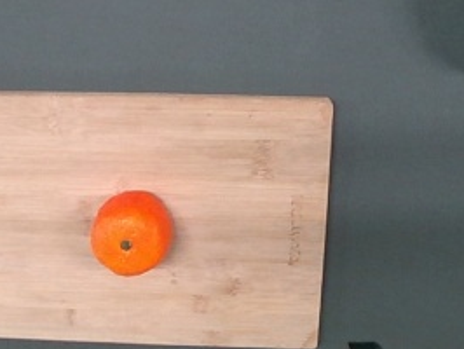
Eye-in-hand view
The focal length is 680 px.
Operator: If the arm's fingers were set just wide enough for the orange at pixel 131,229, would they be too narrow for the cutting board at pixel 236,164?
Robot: Yes.
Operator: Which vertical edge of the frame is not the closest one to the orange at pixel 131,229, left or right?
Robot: Right.
